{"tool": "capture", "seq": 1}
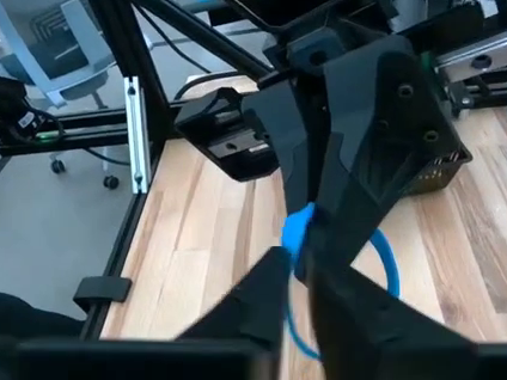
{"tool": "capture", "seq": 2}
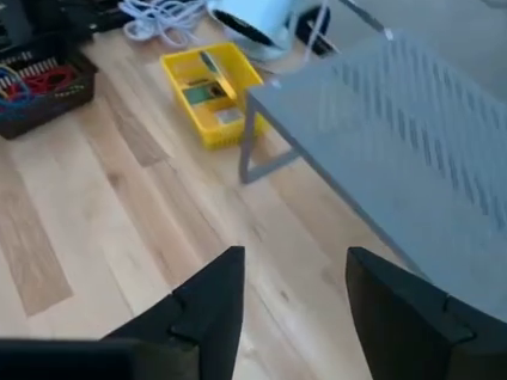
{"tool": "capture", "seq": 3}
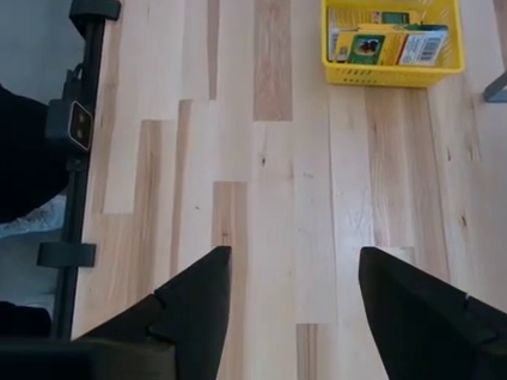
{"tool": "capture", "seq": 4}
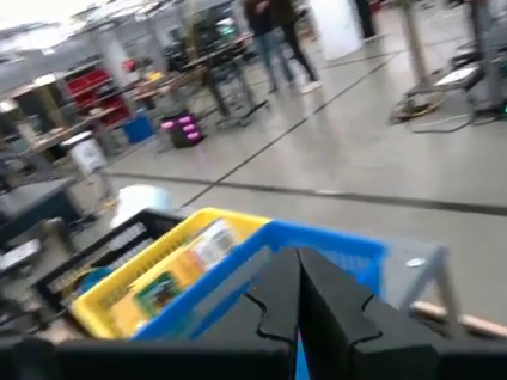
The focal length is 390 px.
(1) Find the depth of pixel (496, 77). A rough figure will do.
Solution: About 274 cm.
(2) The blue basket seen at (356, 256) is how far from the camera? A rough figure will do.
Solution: About 25 cm.
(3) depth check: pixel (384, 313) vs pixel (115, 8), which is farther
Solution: Pixel (115, 8).
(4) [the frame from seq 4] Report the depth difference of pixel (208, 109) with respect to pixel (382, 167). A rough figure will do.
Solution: About 301 cm.
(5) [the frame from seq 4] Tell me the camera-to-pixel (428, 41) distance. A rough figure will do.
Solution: About 441 cm.
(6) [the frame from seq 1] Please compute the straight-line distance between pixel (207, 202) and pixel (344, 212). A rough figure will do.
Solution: About 36 cm.
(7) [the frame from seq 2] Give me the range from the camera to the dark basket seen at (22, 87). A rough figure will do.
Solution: About 55 cm.
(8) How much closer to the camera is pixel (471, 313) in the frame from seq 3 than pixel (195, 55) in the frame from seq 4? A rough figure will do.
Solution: 467 cm.
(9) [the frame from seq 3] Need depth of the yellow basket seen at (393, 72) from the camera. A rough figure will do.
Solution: About 43 cm.
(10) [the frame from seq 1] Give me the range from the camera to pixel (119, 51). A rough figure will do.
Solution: About 49 cm.
